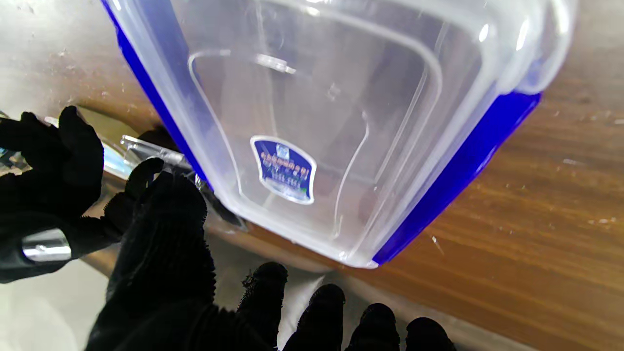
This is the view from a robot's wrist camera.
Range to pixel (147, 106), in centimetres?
31.2 cm.
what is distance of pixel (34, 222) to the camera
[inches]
6.1 in.
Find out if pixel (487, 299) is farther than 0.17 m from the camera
Yes.
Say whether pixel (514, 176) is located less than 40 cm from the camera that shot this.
Yes.
